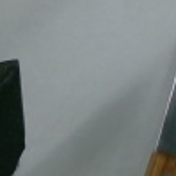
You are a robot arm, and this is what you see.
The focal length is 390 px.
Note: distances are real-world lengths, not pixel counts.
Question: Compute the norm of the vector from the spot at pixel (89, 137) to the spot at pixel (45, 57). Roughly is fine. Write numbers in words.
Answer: four centimetres

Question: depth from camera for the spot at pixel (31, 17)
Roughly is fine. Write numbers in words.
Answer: sixteen centimetres

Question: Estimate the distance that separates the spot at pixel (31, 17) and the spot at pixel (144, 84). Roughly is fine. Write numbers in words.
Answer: five centimetres

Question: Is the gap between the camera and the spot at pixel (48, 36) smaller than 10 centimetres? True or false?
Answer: false

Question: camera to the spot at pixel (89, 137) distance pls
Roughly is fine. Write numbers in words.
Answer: fifteen centimetres

